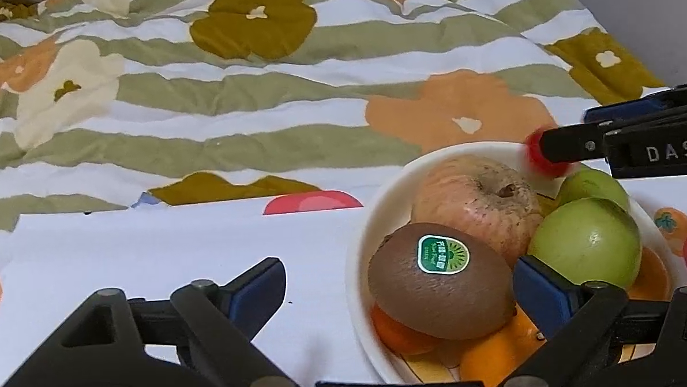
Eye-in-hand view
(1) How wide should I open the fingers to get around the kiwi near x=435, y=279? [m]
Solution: Looks like 0.045 m.
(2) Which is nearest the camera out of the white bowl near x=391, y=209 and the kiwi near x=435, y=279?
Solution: Pretty sure it's the kiwi.
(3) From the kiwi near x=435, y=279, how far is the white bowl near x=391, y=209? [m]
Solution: Roughly 0.092 m in a straight line.
